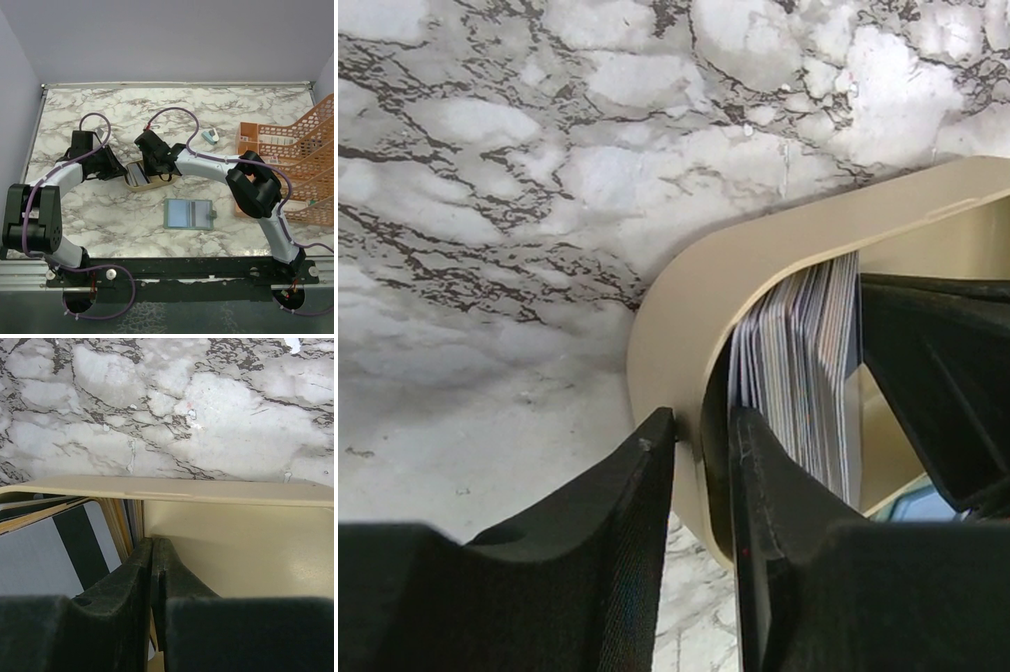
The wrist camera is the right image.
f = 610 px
| left or right from the jaws to the credit cards at (807, 367) | right |
| left or right from the jaws to the tan oval dish at (916, 210) | right |
| fingertips to the credit cards at (807, 367) along approach axis | 2.3 cm |
| the tan oval dish at (916, 210) approach-axis distance ahead of gripper | 5.8 cm |
